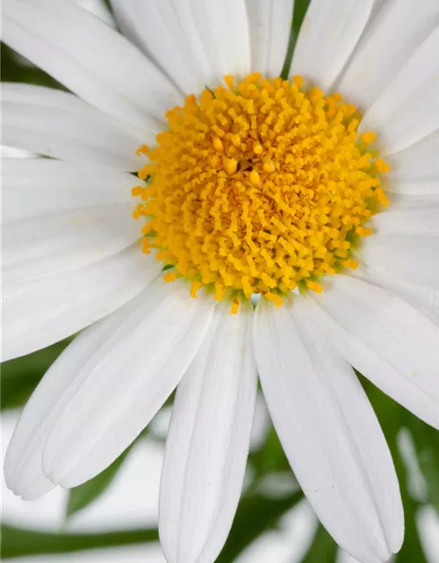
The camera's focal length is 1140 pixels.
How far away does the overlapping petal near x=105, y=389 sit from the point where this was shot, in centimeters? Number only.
8.7
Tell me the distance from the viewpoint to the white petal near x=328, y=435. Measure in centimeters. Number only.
8.2
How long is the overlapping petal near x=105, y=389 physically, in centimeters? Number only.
2.0
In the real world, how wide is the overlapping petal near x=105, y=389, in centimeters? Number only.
0.8
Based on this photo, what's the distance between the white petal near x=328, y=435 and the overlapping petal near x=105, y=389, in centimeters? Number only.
1.7
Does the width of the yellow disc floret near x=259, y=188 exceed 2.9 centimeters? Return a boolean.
False
